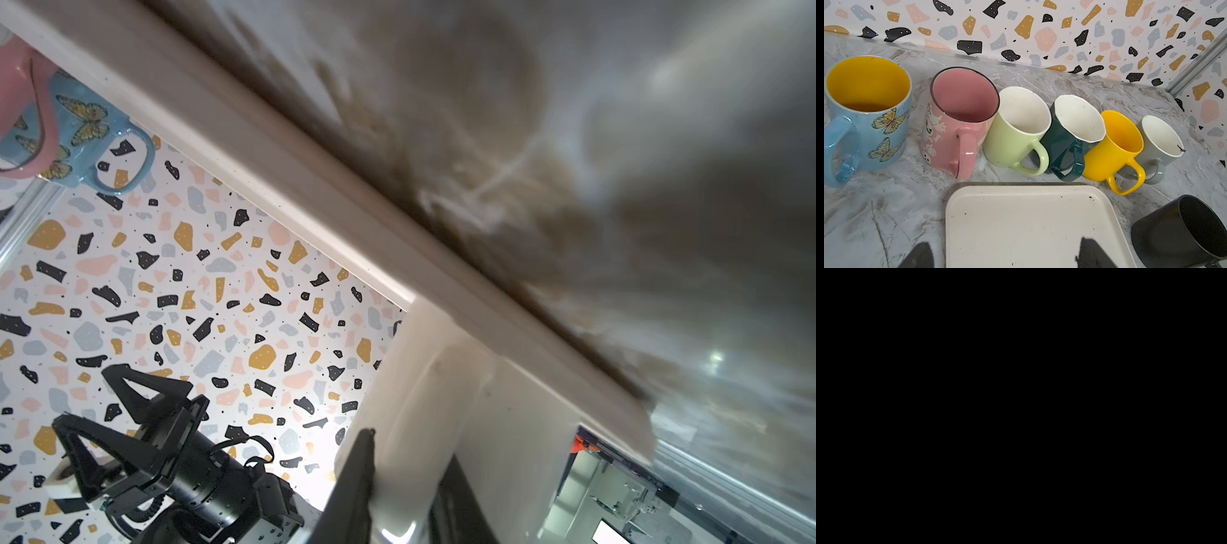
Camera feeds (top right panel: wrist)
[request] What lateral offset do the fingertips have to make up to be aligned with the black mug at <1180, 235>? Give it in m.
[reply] Right: 0.233m
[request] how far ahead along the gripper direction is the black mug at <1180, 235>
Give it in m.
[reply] About 0.171m
